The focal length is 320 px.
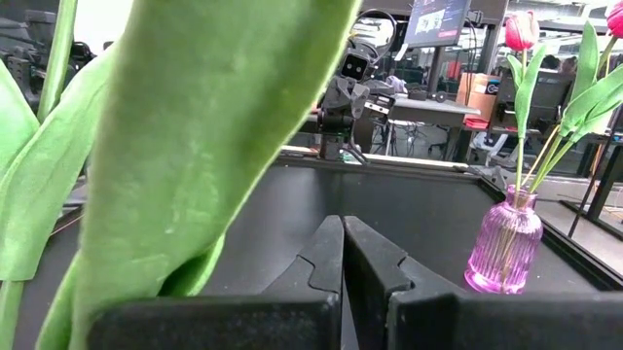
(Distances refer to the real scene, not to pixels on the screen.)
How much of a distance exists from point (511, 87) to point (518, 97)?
7.214 ft

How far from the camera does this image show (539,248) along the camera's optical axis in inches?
19.53

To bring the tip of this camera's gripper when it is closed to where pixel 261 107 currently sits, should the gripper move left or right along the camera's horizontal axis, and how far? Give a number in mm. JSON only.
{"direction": "left", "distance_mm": 21}

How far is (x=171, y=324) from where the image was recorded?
0.113ft

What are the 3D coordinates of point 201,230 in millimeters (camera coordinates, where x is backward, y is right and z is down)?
(-61, -23, 11)

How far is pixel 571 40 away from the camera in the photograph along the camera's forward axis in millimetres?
3476

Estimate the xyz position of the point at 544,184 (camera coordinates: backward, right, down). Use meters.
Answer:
(-3.729, 2.704, 0.108)

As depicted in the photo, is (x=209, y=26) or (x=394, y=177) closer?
(x=209, y=26)

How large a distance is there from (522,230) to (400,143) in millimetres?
3209

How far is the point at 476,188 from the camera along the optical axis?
2.429 ft

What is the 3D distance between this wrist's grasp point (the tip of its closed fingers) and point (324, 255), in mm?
37

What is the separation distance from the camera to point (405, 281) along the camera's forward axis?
0.063 metres

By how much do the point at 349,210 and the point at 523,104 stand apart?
0.303 metres

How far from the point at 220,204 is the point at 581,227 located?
3477 mm

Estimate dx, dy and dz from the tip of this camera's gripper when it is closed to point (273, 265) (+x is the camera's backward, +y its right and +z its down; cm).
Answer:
(-27.6, -6.5, 9.2)

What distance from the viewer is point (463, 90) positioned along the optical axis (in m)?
2.442

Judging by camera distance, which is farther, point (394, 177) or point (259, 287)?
point (394, 177)

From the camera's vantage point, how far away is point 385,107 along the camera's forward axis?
0.599 meters

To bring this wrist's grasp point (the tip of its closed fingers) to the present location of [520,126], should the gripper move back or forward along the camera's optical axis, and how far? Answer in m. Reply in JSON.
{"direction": "forward", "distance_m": 0.248}

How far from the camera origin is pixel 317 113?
73.8 cm

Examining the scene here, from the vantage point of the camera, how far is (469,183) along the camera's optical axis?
766 mm

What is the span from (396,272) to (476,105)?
2590 mm

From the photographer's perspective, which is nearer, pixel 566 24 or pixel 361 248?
pixel 361 248

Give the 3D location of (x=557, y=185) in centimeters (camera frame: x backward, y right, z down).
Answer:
(-373.9, 286.4, 12.0)

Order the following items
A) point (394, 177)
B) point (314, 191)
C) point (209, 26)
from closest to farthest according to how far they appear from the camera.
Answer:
point (209, 26) < point (314, 191) < point (394, 177)

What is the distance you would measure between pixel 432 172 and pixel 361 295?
0.766 m

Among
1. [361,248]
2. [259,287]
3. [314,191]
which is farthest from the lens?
[314,191]
